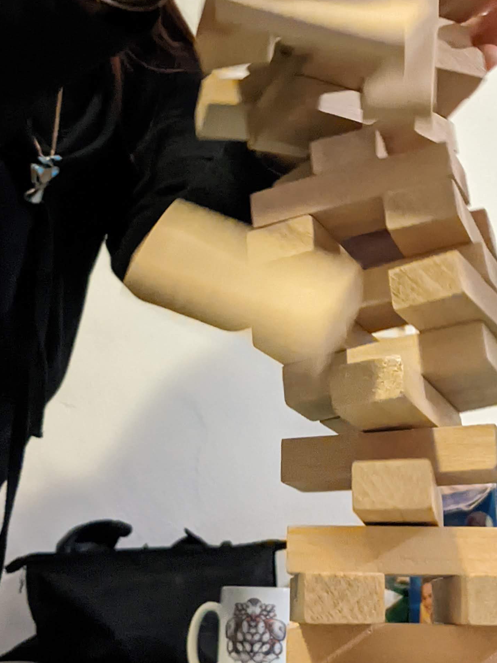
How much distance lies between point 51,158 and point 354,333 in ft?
1.63

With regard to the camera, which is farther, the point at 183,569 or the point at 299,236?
the point at 183,569

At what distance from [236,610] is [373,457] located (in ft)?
1.97

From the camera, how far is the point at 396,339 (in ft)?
1.56

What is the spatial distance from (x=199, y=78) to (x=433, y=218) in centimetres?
69

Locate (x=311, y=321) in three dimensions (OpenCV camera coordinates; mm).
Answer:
(31, -5, 464)

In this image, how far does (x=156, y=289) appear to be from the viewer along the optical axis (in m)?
0.50

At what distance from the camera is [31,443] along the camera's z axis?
5.33 feet

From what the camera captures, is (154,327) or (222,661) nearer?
(222,661)

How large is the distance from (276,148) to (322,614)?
0.25m

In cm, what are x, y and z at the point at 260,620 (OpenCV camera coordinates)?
(1, 29, 101)

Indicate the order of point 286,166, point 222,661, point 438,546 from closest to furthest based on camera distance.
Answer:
point 438,546 < point 286,166 < point 222,661

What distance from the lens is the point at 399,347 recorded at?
47 cm

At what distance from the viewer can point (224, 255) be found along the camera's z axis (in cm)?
50

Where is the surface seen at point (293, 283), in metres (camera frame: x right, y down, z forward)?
(0.02, -0.02, 0.47)

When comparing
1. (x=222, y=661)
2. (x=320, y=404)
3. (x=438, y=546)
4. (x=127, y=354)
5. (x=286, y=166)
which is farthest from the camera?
(x=127, y=354)

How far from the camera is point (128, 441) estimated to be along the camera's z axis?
1.62 m

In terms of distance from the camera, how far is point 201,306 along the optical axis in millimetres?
498

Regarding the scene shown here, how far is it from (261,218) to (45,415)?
3.99ft

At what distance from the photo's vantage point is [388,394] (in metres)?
0.44

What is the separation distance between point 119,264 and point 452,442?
0.62m

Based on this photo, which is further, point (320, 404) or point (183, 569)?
point (183, 569)

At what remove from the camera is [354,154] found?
0.48 m
